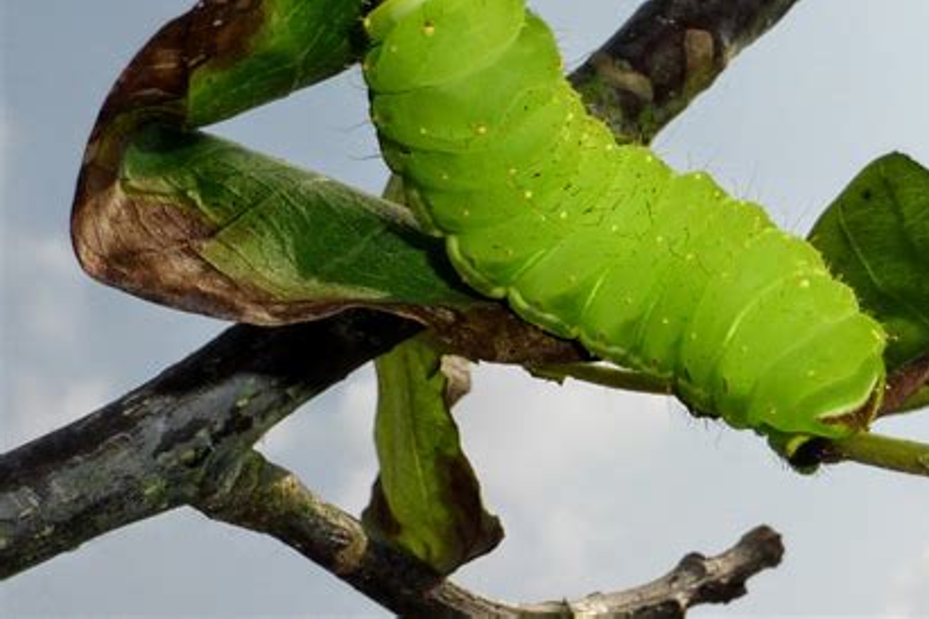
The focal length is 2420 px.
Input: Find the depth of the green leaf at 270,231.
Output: 30.5 cm.
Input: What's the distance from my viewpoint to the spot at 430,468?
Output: 39.7 cm.
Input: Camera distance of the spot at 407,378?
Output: 38.9 cm.
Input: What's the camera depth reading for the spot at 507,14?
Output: 28.8 cm.
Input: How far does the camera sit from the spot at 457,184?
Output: 29.3 cm.
